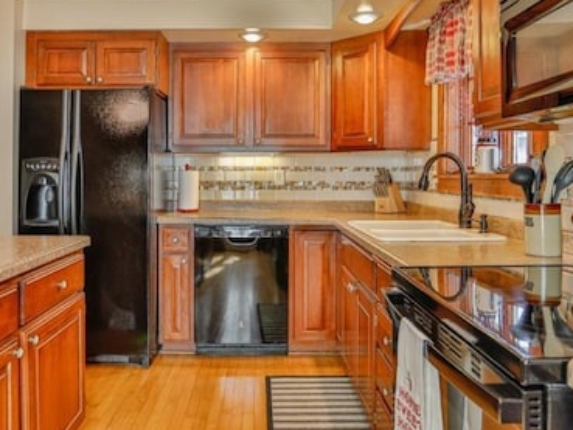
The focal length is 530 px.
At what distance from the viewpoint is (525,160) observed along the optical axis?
7.88 ft

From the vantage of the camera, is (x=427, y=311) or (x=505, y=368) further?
(x=427, y=311)

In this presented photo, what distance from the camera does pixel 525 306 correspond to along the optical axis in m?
1.17

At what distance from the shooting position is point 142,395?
2.84 metres

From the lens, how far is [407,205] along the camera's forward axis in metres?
3.78

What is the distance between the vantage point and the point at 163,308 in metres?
3.39

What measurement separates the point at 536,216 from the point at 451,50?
1.26 metres

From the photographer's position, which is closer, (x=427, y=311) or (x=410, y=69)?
(x=427, y=311)

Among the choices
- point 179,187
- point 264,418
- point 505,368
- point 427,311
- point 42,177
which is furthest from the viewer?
point 179,187

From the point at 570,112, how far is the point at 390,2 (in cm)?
167

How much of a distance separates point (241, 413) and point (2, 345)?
1368 mm

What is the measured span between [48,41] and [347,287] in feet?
8.01

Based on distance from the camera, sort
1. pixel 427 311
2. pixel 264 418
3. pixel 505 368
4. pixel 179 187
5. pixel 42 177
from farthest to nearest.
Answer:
1. pixel 179 187
2. pixel 42 177
3. pixel 264 418
4. pixel 427 311
5. pixel 505 368

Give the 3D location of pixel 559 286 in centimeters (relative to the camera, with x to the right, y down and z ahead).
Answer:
(68, 17, 137)

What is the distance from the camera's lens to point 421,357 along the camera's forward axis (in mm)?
1335

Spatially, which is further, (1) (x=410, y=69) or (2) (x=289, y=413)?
(1) (x=410, y=69)

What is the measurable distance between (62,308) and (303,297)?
1692 mm

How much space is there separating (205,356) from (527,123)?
2.41 metres

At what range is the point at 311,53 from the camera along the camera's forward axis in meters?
3.64

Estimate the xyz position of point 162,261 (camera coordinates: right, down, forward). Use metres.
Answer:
(-0.80, 0.29, 3.37)

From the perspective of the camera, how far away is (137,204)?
3.18 m

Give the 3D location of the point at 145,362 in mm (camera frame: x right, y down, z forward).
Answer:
(-860, 886, 3223)

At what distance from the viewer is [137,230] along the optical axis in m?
3.19
